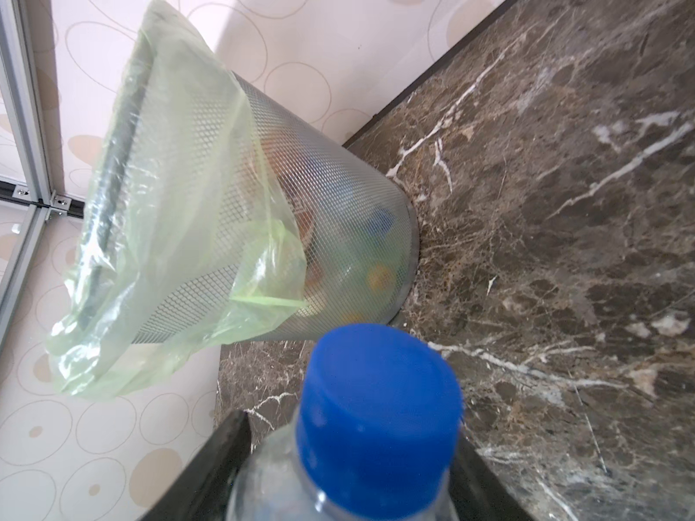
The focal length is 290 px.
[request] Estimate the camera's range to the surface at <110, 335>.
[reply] 0.137 m.
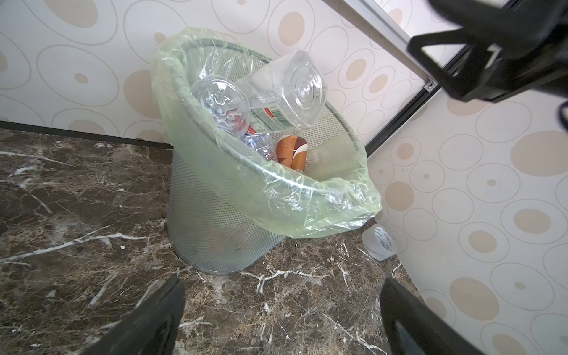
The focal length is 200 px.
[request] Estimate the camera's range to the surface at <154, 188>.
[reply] 0.401 m.
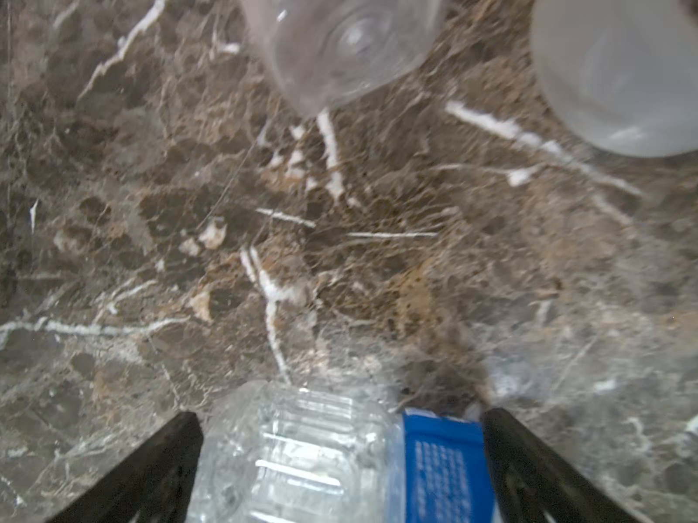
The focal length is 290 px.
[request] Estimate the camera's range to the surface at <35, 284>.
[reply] 0.164 m.
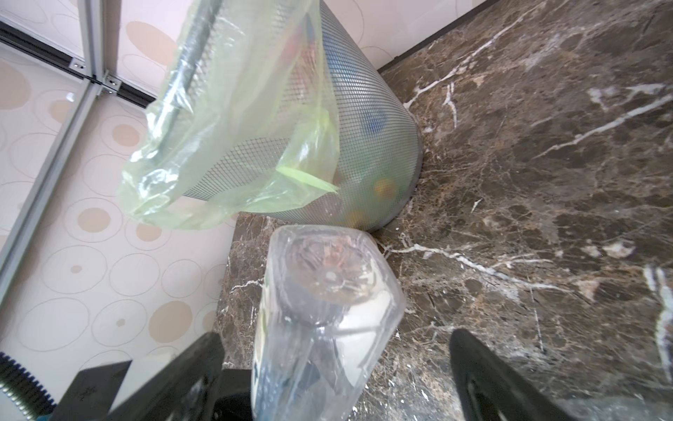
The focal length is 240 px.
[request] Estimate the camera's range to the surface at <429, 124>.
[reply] 0.341 m.
